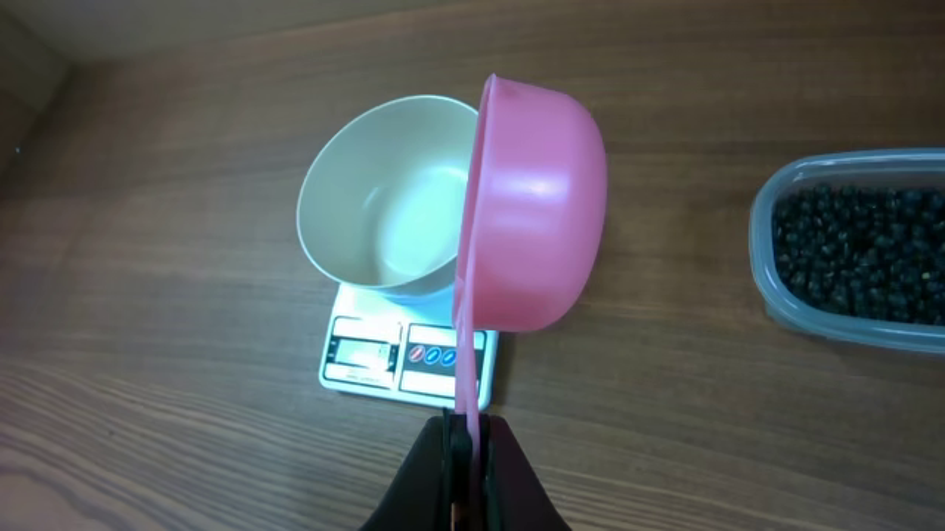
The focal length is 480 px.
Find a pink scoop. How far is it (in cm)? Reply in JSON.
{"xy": [536, 189], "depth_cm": 10.5}
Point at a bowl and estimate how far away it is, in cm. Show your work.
Position in the image: (378, 213)
Edge pixels: (369, 288), (395, 101)
Size in pixels = √((395 − 369)² + (288 − 101)²) = 189 px
Actual size ≈ 15.5 cm
Distance from the camera = focal length × actual size ÷ size in pixels = 480 × 15.5 ÷ 189 = 39.4 cm
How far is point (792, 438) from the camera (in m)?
0.31
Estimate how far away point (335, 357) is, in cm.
41.1
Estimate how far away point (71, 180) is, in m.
0.69
